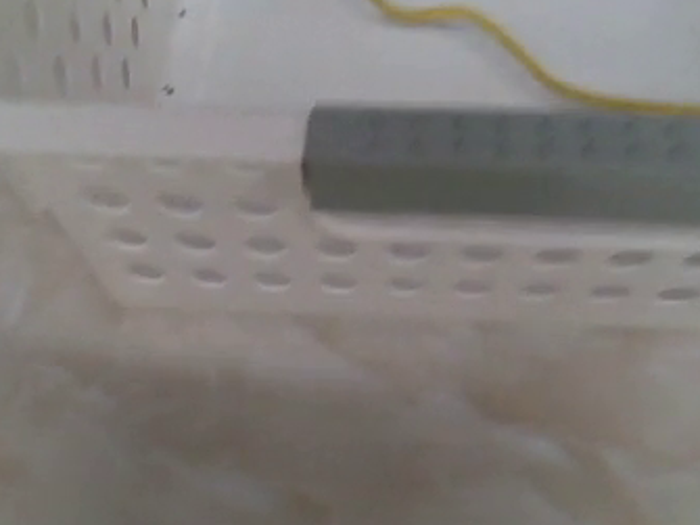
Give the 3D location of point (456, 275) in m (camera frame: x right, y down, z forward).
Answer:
(0.023, 0.003, 0.177)

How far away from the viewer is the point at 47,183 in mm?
146

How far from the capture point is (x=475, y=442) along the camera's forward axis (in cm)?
18.7

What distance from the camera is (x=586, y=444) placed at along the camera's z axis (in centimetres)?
18.7

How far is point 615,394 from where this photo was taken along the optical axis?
19.3 cm

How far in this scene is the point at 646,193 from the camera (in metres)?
0.131

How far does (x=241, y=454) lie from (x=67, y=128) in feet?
0.288

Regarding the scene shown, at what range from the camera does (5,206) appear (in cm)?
22.5

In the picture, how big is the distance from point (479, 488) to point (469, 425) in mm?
15

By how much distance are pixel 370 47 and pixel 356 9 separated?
0.055 ft

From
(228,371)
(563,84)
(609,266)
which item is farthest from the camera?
(563,84)

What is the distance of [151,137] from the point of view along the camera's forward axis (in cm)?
13.1

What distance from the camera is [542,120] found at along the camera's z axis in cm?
12.9

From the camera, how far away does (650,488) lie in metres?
0.181

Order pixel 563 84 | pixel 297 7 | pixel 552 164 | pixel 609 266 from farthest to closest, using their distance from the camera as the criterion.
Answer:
1. pixel 297 7
2. pixel 563 84
3. pixel 609 266
4. pixel 552 164

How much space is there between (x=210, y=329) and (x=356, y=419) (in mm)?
44

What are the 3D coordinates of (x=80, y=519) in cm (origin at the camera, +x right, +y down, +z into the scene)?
(-6.1, 5.8, 17.8)

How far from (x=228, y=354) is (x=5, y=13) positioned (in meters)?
0.090

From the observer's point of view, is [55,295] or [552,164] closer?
[552,164]

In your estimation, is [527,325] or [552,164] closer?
[552,164]

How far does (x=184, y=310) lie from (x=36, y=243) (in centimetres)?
4.8

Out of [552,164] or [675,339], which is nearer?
[552,164]

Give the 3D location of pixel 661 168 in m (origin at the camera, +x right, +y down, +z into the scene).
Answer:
(0.047, -0.014, 0.128)
